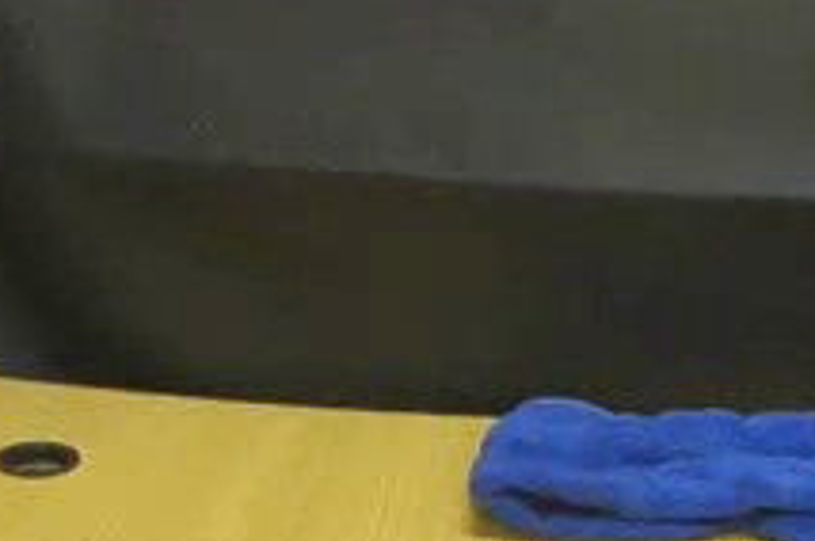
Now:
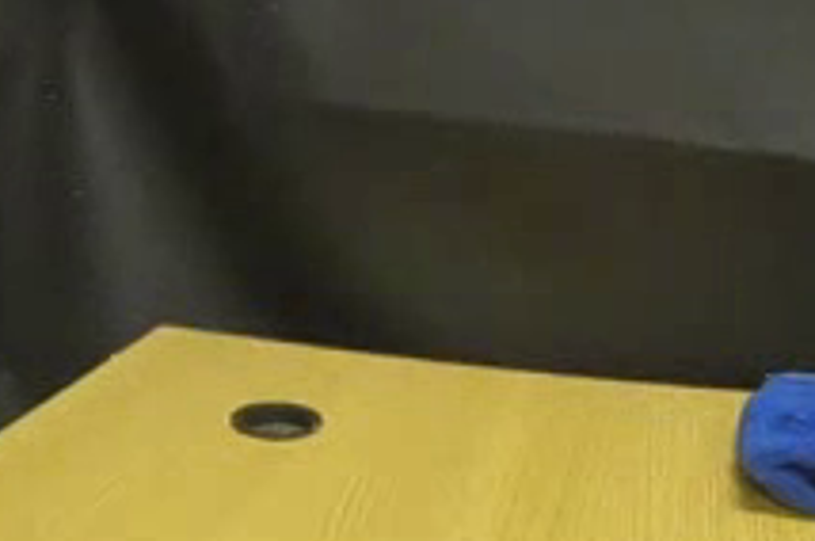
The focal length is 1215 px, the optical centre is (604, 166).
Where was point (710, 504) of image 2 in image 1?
[442, 531]
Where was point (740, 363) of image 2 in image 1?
[490, 391]
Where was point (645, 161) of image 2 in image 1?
[382, 196]
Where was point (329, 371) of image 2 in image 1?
[89, 410]
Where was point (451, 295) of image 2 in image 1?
[209, 333]
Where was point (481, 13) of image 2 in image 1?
[221, 56]
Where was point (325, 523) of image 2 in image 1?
out of view
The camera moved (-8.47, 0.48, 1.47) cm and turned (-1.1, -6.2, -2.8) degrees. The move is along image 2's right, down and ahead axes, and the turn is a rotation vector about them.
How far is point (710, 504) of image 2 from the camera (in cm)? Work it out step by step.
Same point in image 1: (442, 531)
Lens distortion: too large to triangulate
Estimated depth ≈ 59.8 cm
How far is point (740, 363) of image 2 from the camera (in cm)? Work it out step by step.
Same point in image 1: (490, 391)
Lens distortion: too large to triangulate
Estimated depth ≈ 76.8 cm
